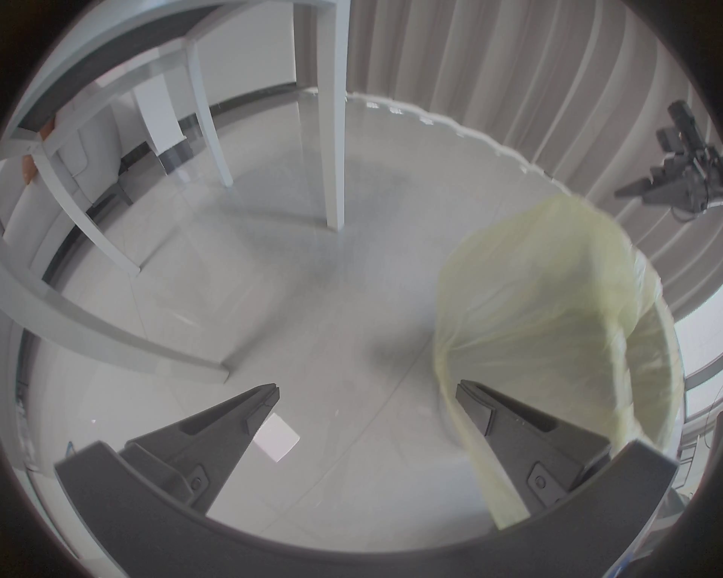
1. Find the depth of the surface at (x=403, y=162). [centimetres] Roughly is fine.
55 centimetres
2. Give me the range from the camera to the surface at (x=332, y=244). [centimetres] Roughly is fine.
36 centimetres
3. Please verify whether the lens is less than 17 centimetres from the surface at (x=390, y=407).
no
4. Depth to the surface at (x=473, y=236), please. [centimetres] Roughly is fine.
41 centimetres
